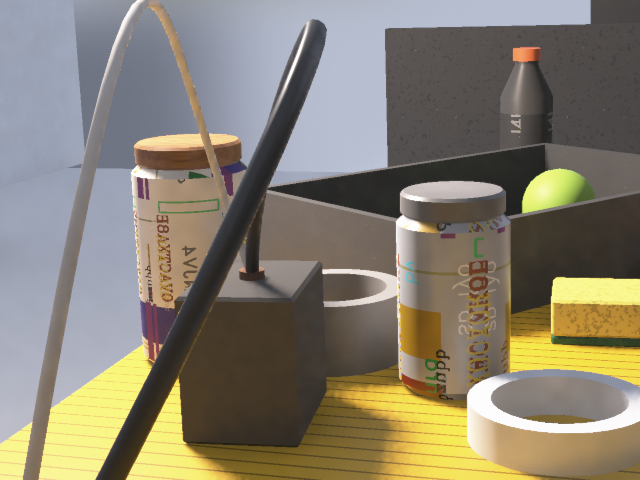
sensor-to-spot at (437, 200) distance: 70.8 cm
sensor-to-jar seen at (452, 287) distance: 71.3 cm
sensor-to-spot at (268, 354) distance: 65.8 cm
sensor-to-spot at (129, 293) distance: 370.7 cm
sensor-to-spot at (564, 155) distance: 124.8 cm
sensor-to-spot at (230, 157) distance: 78.7 cm
